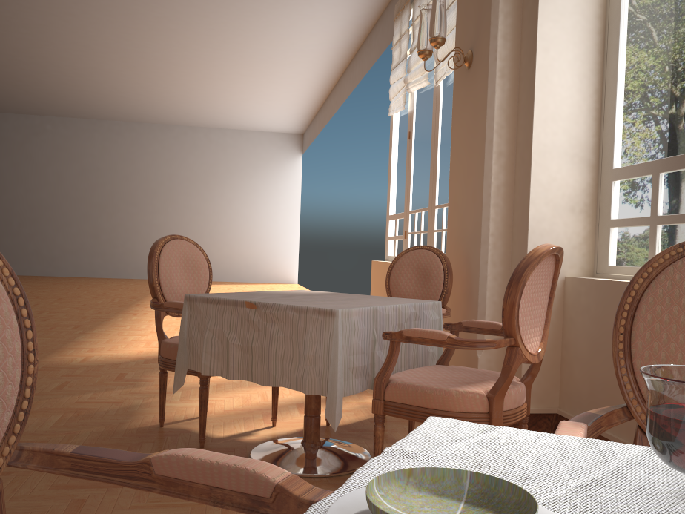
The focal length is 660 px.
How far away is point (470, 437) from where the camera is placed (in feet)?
2.30

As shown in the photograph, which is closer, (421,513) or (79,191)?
(421,513)

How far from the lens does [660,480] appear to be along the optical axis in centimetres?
59

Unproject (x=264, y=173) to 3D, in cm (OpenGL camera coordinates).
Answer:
(-207, 219, -1741)

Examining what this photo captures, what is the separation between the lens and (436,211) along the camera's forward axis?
5.73 meters

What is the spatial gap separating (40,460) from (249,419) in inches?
103

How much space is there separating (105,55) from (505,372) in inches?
417

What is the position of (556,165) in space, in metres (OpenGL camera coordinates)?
(1.03, 0.44, -3.17)

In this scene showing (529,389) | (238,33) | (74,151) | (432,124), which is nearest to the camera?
(529,389)

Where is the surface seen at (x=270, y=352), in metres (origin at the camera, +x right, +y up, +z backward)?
(-0.26, -0.35, -2.40)

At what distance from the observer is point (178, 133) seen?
1702cm

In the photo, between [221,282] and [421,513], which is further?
[221,282]

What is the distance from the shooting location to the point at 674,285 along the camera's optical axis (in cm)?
114

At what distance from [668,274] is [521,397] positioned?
1229 mm

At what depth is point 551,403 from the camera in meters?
3.18

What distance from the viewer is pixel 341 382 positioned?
2.23 m

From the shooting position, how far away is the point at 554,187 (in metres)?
3.17

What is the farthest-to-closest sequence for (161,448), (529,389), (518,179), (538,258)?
1. (518,179)
2. (161,448)
3. (529,389)
4. (538,258)

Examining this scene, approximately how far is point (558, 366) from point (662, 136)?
115 centimetres

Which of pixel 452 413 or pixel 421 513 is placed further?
pixel 452 413

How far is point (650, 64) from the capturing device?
2.85m

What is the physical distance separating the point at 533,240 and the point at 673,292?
204 cm

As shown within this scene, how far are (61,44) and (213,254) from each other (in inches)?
298
